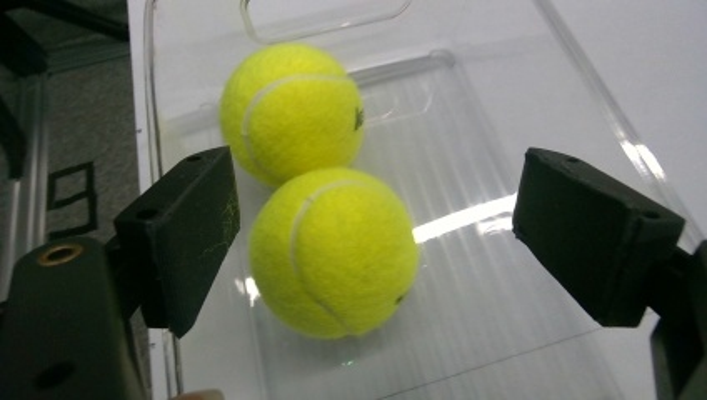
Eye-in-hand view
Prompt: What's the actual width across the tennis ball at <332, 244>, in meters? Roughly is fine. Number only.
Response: 0.06

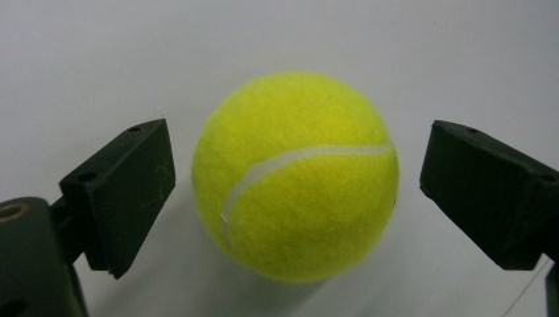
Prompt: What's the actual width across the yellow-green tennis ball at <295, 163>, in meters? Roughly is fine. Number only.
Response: 0.06

